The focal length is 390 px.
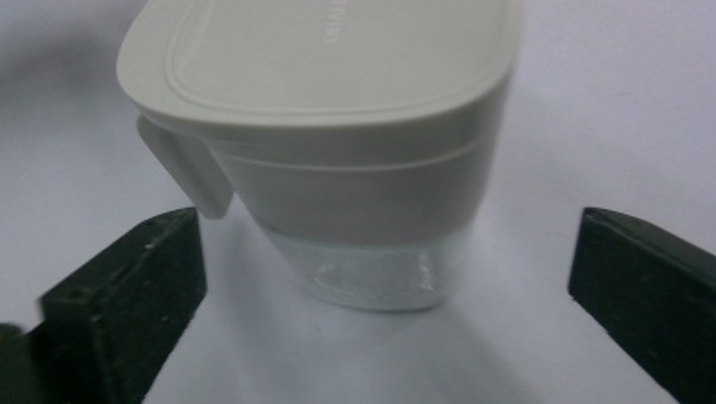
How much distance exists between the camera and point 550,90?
21.2cm

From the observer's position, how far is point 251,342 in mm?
162

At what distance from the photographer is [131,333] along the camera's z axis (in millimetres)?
62

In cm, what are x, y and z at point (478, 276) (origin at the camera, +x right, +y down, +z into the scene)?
(5.1, 3.1, 16.3)

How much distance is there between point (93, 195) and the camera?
219mm

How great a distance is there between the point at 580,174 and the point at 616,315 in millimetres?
120

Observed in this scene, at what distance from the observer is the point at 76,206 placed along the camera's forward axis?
0.216 m

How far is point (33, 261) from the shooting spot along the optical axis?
0.201 meters

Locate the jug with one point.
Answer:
[353,122]

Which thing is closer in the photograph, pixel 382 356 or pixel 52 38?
pixel 382 356

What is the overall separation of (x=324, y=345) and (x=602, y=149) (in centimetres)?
15.8

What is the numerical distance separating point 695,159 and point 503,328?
4.80 inches

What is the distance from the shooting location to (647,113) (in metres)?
0.195

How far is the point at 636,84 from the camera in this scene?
0.205 m

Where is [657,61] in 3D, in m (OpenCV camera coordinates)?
(0.164, -0.077, 0.212)

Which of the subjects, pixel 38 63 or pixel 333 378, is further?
pixel 38 63

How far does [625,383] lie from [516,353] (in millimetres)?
36

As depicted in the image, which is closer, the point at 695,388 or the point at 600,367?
the point at 695,388
